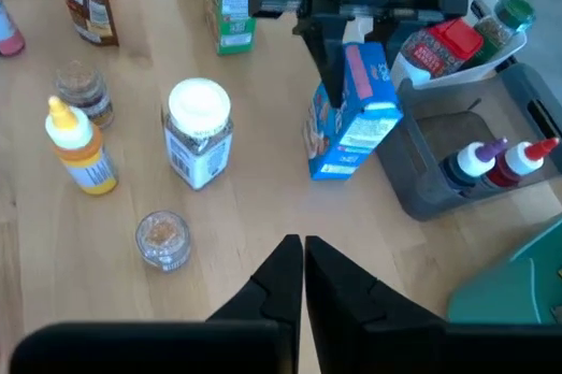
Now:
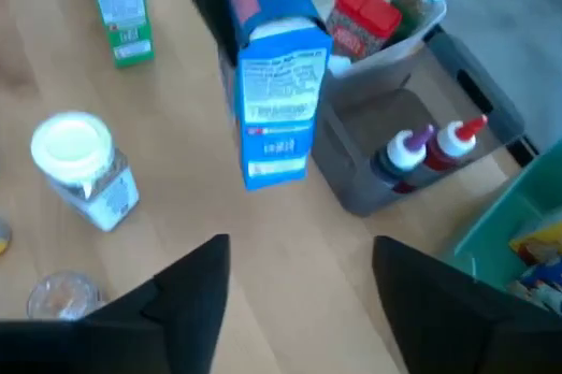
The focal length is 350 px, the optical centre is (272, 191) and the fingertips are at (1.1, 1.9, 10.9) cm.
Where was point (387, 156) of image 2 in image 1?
[456, 163]
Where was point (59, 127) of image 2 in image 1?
[191, 87]
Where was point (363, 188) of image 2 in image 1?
[426, 190]
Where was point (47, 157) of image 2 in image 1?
[179, 109]
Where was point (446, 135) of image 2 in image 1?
[515, 153]
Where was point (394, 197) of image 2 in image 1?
[457, 203]
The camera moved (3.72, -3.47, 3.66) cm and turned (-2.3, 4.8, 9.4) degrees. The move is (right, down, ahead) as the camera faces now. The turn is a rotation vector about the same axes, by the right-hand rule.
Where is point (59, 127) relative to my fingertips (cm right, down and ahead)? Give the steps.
Same point in image 1: (191, 87)
Lens distortion: small
With the camera's turn undone = (191, 87) rotated by (2.3, -4.8, -9.4) degrees = (140, 86)
Shift in x = 140 - 59 = 81 px
Pixels from centre = 140 - 272 = -132 px
Depth = (focal length · move right - pixels from centre · move ahead) / shift = (350 · 3.72 - (-132) · 3.66) / 81 = (1302 - (-483.12)) / 81 = 1785.12 / 81 = 22.0 cm
Right of the camera = (x - centre x) · depth / focal length = (59 - 272) · 22.0 / 350 = -13.4 cm
Down from the camera = (y - centre y) · depth / focal length = (127 - 191) · 22.0 / 350 = -4.0 cm
From the fingertips = (right, down, depth) - fingertips = (-13.4, -4.0, 22.0) - (1.1, 1.9, 10.9) = (-14.5, -5.9, 11.1) cm
If I closed now, would that point be between the fingertips? no
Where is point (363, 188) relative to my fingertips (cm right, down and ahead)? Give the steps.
Same point in image 1: (426, 190)
Lens distortion: small
With the camera's turn undone = (426, 190) rotated by (2.3, -4.8, -9.4) degrees = (389, 154)
Shift in y = 154 - 188 = -34 px
Pixels from centre = 154 - 191 = -37 px
Depth = (focal length · move down - pixels from centre · move ahead) / shift = (350 · (-3.47) - (-37) · 3.66) / (-34) = (-1214.5 - (-135.42)) / (-34) = -1079.08 / (-34) = 31.7 cm
Right of the camera = (x - centre x) · depth / focal length = (363 - 272) · 31.7 / 350 = 8.2 cm
Down from the camera = (y - centre y) · depth / focal length = (188 - 191) · 31.7 / 350 = -0.3 cm
From the fingertips = (right, down, depth) - fingertips = (8.2, -0.3, 31.7) - (1.1, 1.9, 10.9) = (7.1, -2.2, 20.8) cm
If I closed now, would that point be between the fingertips? no
